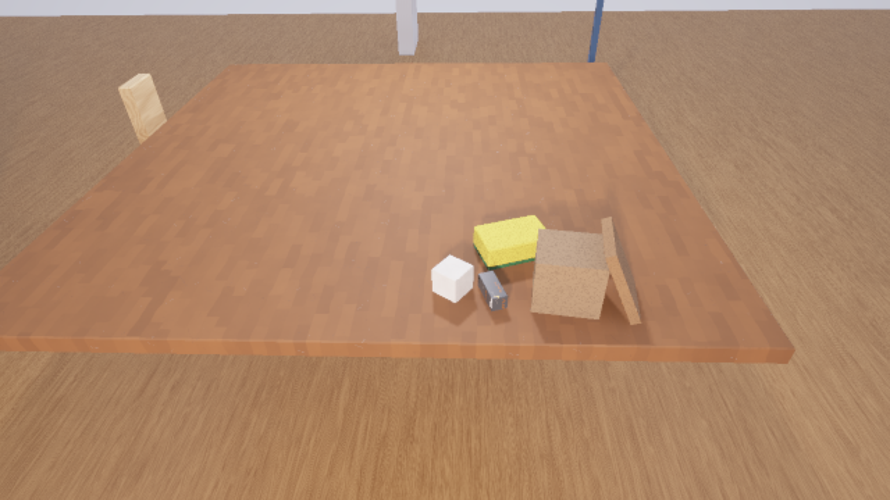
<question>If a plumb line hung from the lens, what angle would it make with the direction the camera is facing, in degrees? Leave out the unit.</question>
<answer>53</answer>
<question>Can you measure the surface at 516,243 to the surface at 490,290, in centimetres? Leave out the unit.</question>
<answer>9.9</answer>
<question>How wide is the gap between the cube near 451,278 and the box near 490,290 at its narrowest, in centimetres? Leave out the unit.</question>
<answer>0.8</answer>
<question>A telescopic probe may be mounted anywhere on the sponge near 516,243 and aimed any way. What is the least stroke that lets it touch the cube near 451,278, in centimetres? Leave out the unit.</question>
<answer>4.5</answer>
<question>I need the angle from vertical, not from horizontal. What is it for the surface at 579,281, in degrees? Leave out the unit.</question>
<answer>0</answer>
